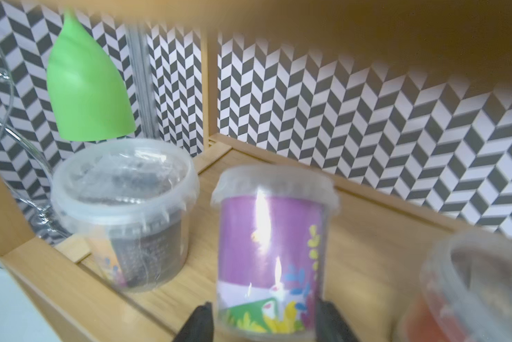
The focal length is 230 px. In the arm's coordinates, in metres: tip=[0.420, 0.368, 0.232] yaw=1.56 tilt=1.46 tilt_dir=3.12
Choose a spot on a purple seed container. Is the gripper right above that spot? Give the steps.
Purple seed container: at (272, 251)
Spot straight below the gripper: (253, 311)
Gap right in the picture ≈ 0.005 m
Gap up in the picture ≈ 0.012 m
Picture right, in the arm's axes = (cos(yaw), sin(yaw)) = (cos(1.56), sin(1.56)) = (0.011, 1.000)
Picture up, in the arm's axes = (-sin(yaw), cos(yaw)) = (-1.000, 0.011)
Move = gap right × picture right + gap up × picture up = 0.005 × (0.011, 1.000) + 0.012 × (-1.000, 0.011) = (-0.012, 0.005) m
Goal = tip + move = (0.420, 0.368) + (-0.012, 0.005) = (0.408, 0.373) m
Distance to move = √((-0.012)² + 0.005²) = 0.013 m
Lined up (within 0.02 m)? 0.013 < 0.02, so yes
